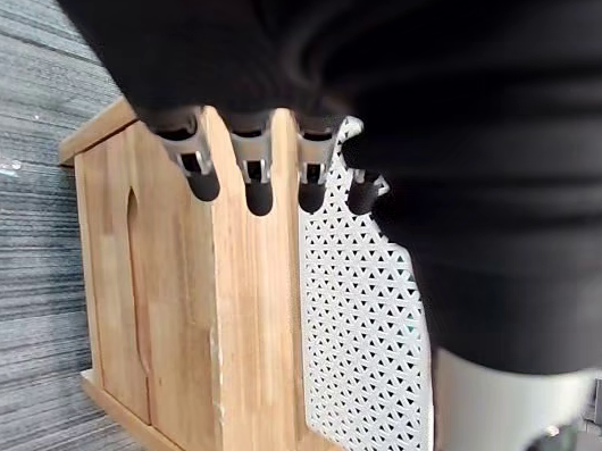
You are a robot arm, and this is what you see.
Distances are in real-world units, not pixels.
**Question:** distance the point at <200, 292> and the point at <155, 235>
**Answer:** about 10 cm

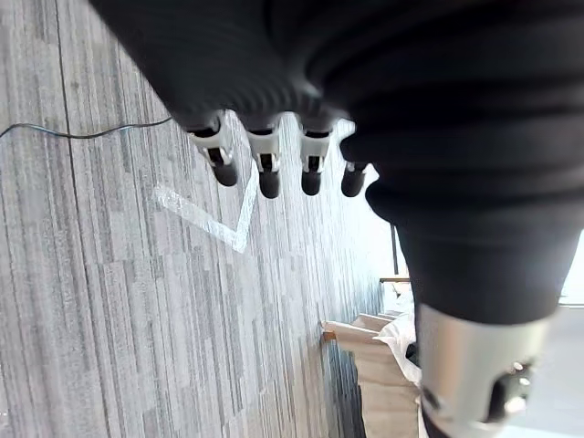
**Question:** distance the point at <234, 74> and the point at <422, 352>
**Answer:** about 9 cm

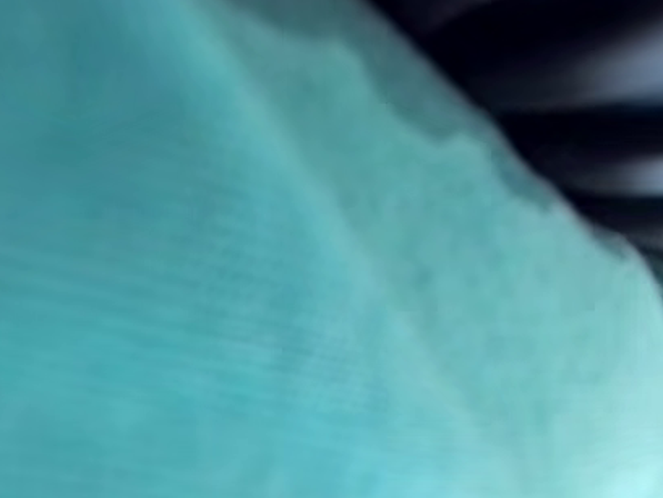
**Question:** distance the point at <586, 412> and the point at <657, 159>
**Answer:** about 3 cm

